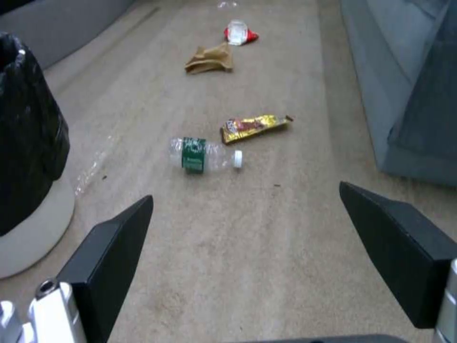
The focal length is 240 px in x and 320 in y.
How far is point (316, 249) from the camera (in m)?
0.449
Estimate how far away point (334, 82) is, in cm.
83.4
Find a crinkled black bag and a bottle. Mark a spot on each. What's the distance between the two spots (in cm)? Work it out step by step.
Crinkled black bag: pixel (34, 127), depth ≈ 38.5 cm
Bottle: pixel (197, 155), depth ≈ 54.7 cm
Difference across the image ≈ 25.2 cm
Depth difference = 54.7 − 38.5 = 16.2 cm
Distance = √(difference across the image² + depth difference²) = √(25.2² + 16.2²) = 30.0 cm
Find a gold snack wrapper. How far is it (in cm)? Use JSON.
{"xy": [235, 130], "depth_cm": 66.0}
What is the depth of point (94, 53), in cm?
107.2
